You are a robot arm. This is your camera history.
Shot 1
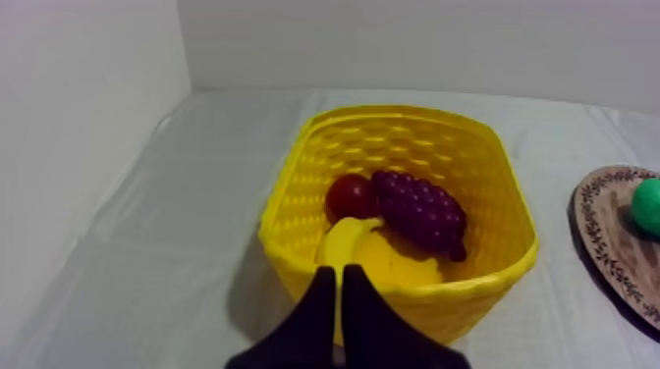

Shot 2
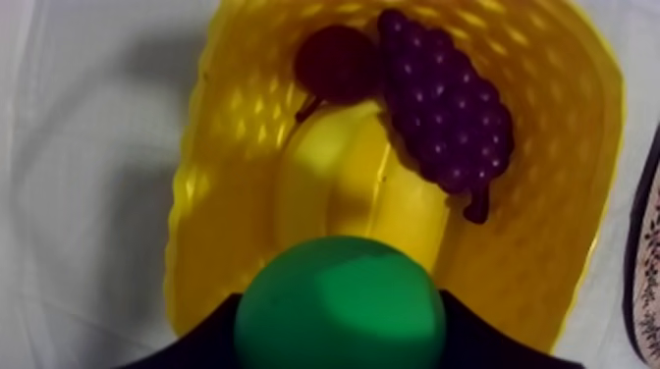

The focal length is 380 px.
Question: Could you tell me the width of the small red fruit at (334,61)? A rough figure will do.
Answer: 5 cm

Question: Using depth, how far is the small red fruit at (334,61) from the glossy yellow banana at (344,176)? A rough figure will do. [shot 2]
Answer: 7 cm

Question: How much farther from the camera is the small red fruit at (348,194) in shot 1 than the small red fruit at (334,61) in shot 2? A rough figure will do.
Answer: 16 cm

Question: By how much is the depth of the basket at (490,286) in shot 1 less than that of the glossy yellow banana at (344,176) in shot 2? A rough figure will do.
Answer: 3 cm

